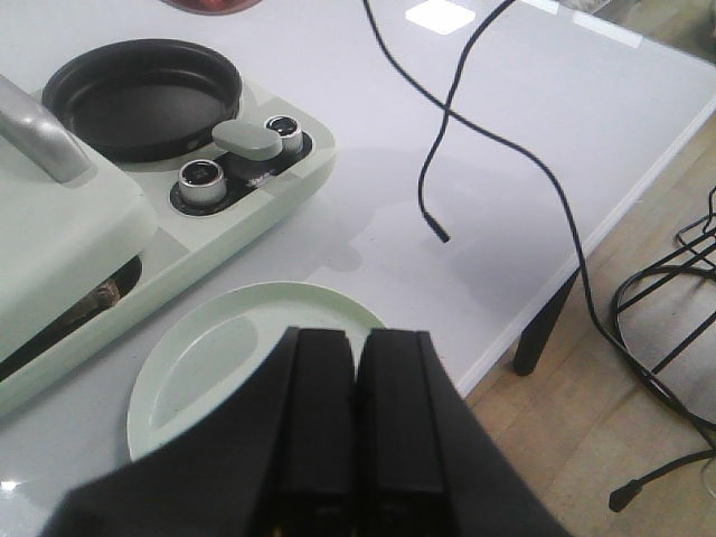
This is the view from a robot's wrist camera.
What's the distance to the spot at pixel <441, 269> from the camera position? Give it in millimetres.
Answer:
468
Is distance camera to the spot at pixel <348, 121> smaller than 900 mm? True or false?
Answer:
true
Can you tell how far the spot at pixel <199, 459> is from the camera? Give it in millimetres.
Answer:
71
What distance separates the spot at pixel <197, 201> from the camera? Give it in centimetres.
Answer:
41.1
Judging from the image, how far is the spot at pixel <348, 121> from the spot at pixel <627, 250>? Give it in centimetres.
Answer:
130.4
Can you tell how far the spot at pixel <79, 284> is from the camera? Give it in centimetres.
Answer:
32.4
